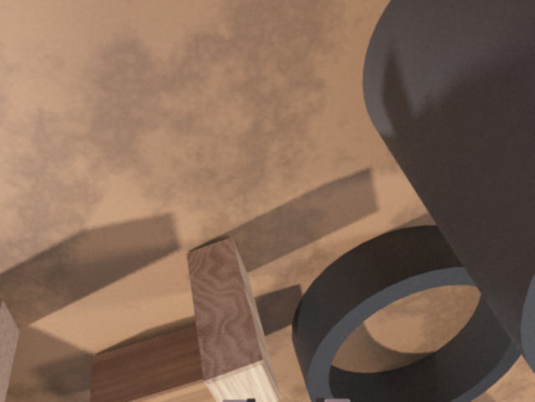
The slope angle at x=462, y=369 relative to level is 90°.
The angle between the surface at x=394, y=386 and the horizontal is 90°.
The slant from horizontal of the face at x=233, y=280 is 90°.
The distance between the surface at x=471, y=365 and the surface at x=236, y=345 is 13 centimeters.
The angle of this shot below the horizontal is 53°.
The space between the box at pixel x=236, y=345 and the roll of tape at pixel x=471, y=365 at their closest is 3 centimeters.
